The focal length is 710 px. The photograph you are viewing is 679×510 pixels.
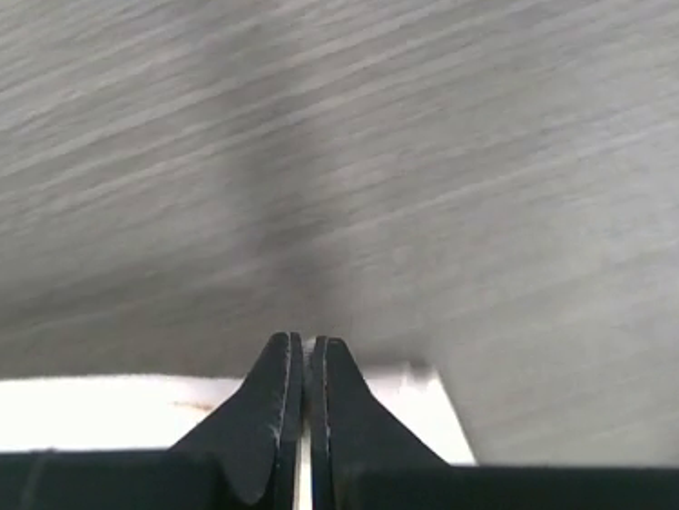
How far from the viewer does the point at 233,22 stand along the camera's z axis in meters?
0.185

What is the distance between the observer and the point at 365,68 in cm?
18.4

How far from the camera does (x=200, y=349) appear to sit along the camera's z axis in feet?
0.659

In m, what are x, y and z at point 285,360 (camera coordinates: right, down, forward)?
(-0.009, 0.019, 0.125)

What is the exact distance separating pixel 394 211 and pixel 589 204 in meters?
0.050

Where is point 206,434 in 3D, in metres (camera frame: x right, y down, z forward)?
(-0.017, 0.023, 0.090)

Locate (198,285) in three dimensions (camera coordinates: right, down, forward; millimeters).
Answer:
(-39, 9, 198)

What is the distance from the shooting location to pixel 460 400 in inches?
7.74

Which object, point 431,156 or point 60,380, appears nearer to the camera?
point 431,156

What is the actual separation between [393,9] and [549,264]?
0.252ft

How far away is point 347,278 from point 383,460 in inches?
4.43

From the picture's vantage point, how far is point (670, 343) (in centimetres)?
18.9

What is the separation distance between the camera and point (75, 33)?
0.621ft

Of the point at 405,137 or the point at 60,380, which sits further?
the point at 60,380

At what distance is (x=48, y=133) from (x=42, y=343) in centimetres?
6.1

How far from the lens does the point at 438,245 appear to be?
190 mm

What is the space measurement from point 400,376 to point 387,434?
107 millimetres

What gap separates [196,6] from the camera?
18.5 centimetres

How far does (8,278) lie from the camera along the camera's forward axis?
20.3 cm

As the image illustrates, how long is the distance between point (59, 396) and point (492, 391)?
12.6 cm
